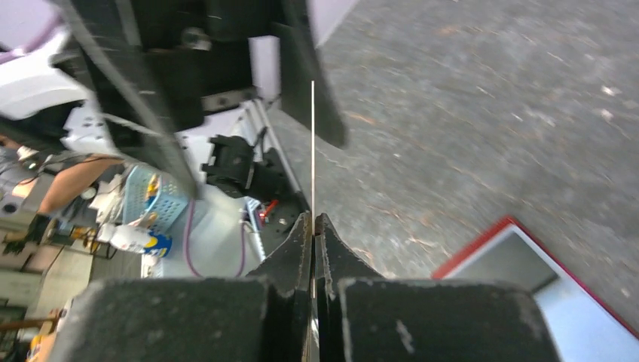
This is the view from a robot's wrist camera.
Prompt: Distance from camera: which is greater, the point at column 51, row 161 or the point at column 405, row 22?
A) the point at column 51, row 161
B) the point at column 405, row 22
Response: A

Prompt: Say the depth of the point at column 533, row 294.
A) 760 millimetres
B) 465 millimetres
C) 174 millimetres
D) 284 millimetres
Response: D

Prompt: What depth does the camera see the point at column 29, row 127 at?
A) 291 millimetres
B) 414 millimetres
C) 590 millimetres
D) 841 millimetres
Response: B

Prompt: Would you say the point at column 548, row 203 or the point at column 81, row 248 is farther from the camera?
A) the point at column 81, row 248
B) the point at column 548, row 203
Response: A

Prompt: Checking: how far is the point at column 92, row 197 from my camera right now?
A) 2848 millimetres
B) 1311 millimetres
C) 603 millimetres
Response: B

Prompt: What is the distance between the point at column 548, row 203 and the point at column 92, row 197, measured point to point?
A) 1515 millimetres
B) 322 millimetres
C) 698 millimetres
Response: A

